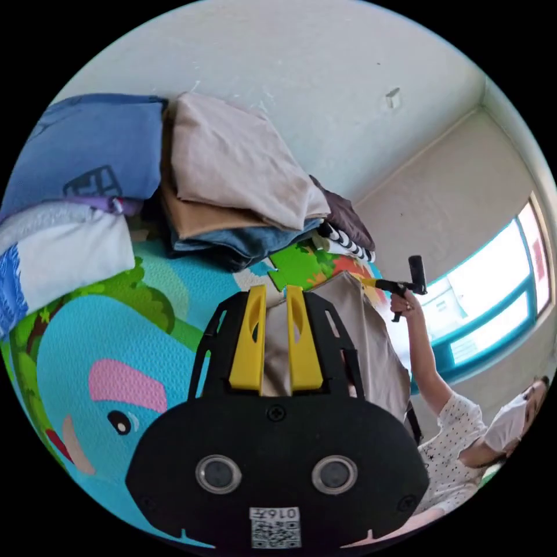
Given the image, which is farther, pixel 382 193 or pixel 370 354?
pixel 382 193

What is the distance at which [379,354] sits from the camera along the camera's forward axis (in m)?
0.404

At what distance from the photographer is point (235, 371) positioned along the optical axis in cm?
6.5

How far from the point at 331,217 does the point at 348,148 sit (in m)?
0.641

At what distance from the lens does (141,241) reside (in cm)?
19.1

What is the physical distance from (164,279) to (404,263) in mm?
1918

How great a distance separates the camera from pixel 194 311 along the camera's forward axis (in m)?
0.202

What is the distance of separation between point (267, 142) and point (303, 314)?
37.0 centimetres

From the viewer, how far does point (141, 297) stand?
0.163 m

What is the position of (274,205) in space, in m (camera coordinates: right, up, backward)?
(-0.009, 0.113, -0.216)

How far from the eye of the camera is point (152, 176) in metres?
0.127

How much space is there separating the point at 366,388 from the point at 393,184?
1.823 m

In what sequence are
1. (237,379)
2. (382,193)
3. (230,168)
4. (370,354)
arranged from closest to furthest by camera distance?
(237,379) → (230,168) → (370,354) → (382,193)

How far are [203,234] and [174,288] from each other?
8.9cm

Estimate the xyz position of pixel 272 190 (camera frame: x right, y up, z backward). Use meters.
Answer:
(-0.013, 0.142, -0.222)

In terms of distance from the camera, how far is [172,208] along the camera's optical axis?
15.1 cm

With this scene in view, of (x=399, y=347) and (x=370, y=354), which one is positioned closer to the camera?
(x=370, y=354)

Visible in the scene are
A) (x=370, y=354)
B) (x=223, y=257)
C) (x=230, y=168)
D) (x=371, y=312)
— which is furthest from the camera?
(x=371, y=312)

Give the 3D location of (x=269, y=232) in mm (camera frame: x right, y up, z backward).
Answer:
(-19, 83, -251)

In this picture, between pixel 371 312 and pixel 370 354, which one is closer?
pixel 370 354

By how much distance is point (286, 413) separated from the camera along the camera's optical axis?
0.046 metres

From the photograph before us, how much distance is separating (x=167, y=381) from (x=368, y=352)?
420 mm

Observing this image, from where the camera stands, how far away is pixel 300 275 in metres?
0.389
